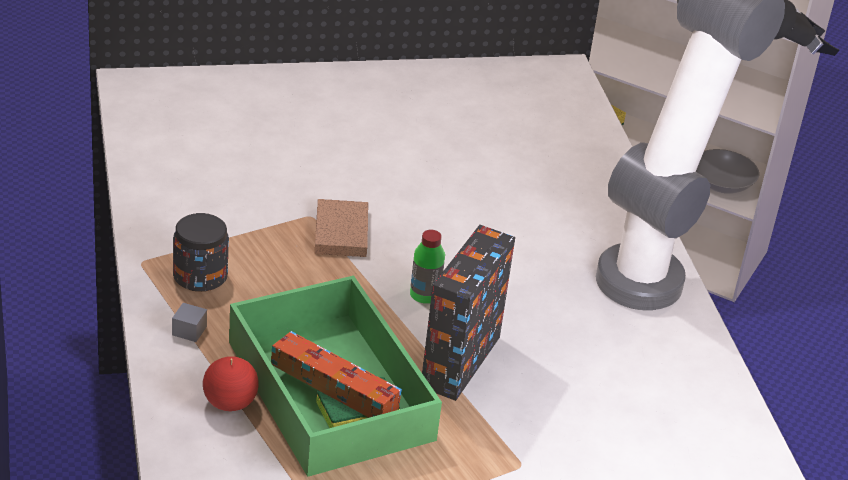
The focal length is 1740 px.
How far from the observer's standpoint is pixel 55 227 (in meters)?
3.989

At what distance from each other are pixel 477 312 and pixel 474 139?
67.0 cm

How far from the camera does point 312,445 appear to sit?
2.357m

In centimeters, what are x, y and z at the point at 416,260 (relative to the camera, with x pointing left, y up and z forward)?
(1.2, -3.2, 267.6)

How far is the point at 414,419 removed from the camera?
7.941 feet

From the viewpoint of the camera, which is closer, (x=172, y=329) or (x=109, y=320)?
(x=172, y=329)

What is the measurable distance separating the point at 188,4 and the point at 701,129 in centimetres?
101.7

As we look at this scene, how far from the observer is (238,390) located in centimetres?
243.6

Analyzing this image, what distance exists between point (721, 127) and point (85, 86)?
1.625m

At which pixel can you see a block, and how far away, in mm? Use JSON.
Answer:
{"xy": [189, 322], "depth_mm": 2573}

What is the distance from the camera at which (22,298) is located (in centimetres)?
378.0

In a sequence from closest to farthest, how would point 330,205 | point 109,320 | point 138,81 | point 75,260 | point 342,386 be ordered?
point 342,386
point 330,205
point 138,81
point 109,320
point 75,260

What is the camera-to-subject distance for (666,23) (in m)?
3.978

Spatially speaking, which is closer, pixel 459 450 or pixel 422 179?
pixel 459 450

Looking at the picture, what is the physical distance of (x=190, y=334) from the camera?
8.481 ft

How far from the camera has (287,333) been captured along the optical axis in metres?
2.621

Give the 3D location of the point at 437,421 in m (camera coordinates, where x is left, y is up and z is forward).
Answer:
(-0.019, -0.256, 2.446)

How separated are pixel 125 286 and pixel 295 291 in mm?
284
